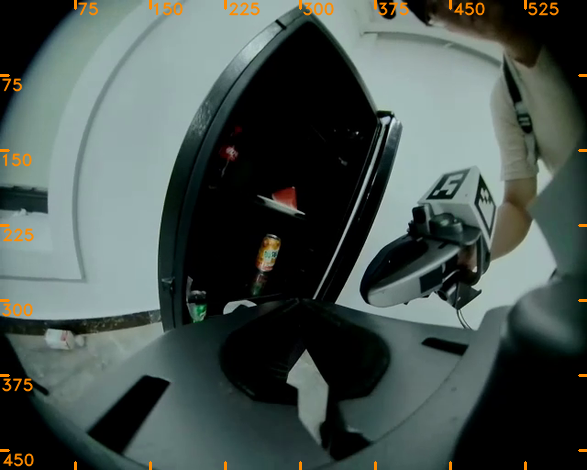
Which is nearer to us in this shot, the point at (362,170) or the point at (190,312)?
The point at (190,312)
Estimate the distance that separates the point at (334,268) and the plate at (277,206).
227 mm
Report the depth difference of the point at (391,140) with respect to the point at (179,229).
169 mm
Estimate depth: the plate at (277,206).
343 mm
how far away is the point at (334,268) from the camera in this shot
371 mm
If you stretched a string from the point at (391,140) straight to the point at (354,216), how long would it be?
245 mm
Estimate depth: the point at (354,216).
352 mm
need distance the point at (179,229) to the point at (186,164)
71 mm
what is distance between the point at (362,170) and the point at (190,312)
518 mm
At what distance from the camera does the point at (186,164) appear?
111 mm
